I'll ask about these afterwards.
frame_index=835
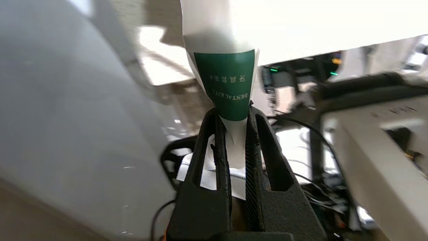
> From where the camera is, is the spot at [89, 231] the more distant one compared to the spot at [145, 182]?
no
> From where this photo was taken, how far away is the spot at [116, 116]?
approx. 45.6 inches
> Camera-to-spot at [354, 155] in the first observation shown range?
approx. 14.3 inches
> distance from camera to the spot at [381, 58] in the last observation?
approx. 43.9 inches
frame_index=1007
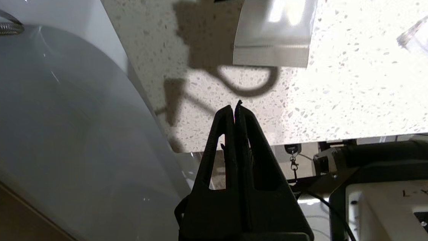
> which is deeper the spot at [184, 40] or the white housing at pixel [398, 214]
the white housing at pixel [398, 214]
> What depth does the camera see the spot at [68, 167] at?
approx. 40.3 inches
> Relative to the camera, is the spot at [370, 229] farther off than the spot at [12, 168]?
no
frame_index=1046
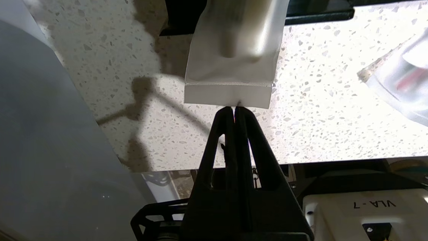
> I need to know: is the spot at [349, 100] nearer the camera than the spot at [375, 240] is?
yes
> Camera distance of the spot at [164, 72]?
approx. 7.5 inches
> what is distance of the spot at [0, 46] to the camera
approx. 31.6 inches
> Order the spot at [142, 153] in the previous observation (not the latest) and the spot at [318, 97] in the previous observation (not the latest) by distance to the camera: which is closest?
the spot at [318, 97] in the previous observation (not the latest)
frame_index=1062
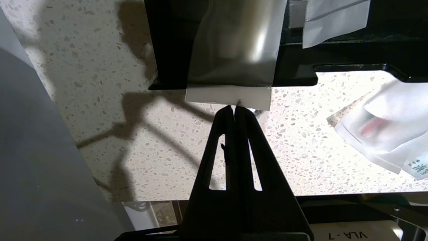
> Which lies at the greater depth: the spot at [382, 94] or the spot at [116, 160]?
the spot at [116, 160]
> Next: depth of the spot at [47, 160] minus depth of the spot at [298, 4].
approx. 35.2 inches
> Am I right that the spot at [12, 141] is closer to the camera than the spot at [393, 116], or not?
no
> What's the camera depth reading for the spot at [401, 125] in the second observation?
approx. 9.5 inches
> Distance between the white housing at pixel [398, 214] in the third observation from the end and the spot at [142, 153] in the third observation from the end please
approx. 41.5 inches
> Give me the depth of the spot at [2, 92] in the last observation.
approx. 33.7 inches
